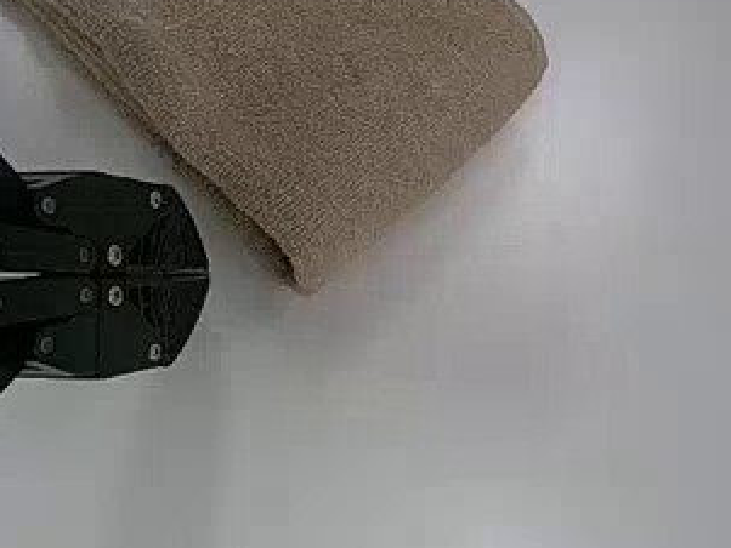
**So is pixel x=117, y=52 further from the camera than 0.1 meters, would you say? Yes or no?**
Yes

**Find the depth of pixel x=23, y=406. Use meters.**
About 0.192 meters

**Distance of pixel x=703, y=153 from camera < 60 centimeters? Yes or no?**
Yes

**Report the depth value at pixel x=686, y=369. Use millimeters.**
About 301 millimeters

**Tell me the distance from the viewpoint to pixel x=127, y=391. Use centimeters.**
About 20.4 centimeters

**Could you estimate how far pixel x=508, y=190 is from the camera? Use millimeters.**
About 289 millimeters

